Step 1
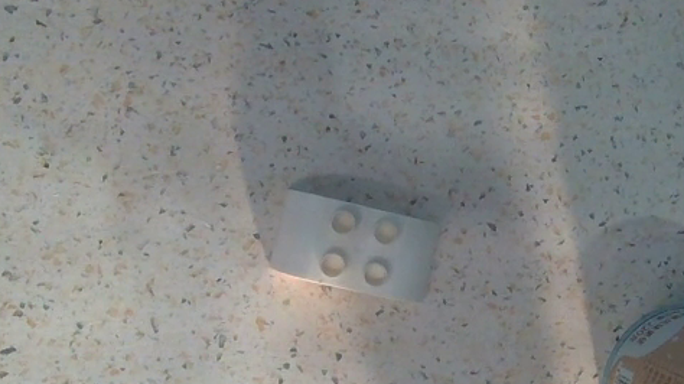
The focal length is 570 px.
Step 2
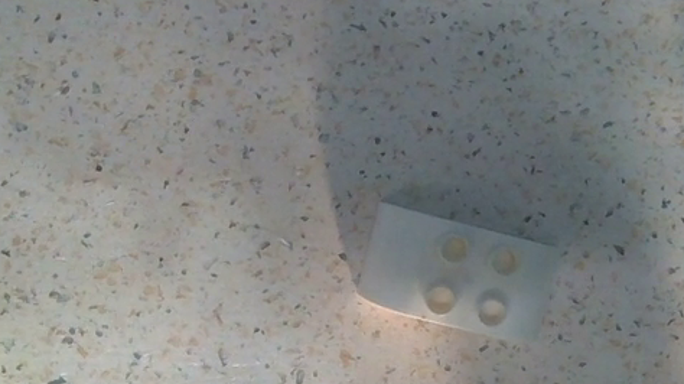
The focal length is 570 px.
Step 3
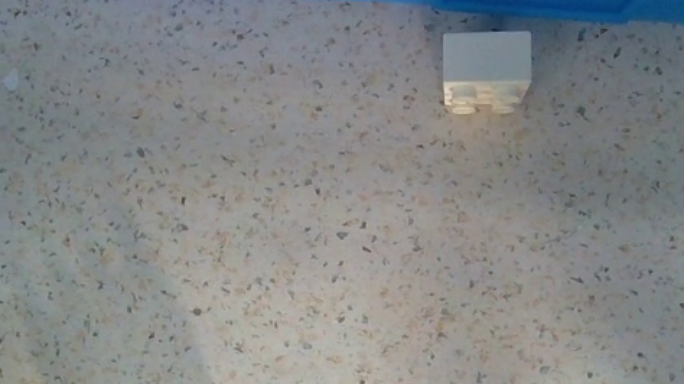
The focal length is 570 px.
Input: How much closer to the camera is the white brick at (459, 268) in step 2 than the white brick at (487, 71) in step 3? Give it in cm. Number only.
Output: 3.2
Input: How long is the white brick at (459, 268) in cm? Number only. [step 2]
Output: 5.9
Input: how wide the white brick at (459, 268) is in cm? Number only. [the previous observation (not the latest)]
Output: 3.1
